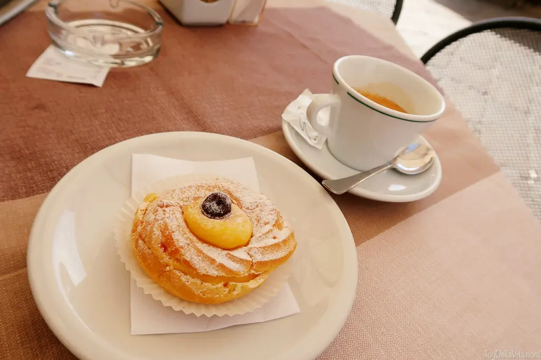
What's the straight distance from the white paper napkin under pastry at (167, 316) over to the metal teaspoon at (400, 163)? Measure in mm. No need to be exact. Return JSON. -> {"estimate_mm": 214}
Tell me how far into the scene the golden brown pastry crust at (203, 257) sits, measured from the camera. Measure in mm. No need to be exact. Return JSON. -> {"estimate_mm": 262}
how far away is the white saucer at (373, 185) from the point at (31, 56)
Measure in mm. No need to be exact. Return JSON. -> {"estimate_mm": 287}
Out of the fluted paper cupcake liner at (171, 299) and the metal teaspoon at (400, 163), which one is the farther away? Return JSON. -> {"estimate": "metal teaspoon"}
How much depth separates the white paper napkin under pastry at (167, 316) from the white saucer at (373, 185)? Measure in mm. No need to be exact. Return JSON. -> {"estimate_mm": 105}
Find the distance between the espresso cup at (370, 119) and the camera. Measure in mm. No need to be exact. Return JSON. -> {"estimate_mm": 343}
